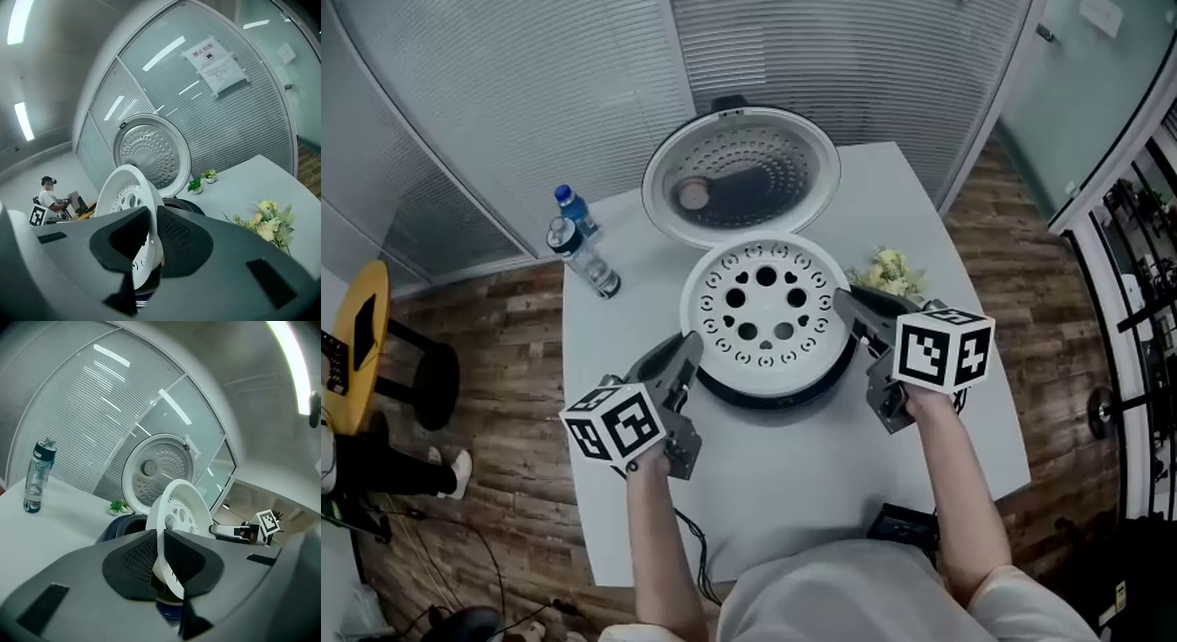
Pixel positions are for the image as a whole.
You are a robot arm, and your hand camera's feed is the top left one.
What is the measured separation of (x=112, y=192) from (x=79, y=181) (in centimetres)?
359.7

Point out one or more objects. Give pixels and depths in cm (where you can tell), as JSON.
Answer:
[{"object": "small green plant", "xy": [195, 185], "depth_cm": 53.2}, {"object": "steamer tray", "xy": [132, 204]}]

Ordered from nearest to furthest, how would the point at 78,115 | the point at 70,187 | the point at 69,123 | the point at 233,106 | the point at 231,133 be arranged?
the point at 233,106 < the point at 231,133 < the point at 78,115 < the point at 69,123 < the point at 70,187

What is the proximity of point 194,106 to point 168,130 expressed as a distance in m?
0.710

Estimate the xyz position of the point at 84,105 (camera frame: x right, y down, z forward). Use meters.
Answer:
(-1.488, -1.112, 1.371)

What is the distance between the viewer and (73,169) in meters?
2.510

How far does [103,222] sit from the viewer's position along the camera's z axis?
0.203 ft

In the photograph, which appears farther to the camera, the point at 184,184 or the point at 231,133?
the point at 231,133

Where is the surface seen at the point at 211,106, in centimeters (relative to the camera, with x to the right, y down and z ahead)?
(43.4, -44.9, 68.5)

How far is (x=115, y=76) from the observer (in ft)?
2.955

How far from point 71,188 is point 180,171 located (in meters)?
3.743

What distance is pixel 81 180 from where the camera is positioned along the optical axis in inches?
102.79

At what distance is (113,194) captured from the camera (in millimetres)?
199

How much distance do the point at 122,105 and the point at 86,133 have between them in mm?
1348

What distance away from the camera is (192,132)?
848mm

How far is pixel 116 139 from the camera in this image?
292mm

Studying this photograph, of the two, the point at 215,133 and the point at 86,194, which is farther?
the point at 86,194

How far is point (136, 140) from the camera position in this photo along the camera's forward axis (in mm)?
276
